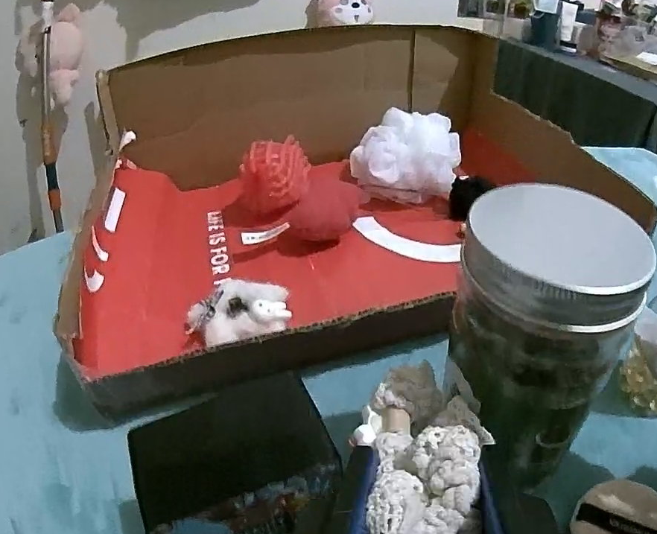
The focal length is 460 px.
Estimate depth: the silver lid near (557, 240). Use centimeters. I'd say 11.2 cm.
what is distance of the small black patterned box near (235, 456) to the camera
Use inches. Close to 5.2 in.
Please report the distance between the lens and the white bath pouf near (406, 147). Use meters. Depth: 0.358 m.
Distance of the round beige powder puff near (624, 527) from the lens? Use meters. Looks like 0.139 m.
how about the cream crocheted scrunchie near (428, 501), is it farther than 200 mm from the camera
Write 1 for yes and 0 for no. 0
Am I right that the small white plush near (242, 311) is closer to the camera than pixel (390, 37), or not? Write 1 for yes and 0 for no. 1
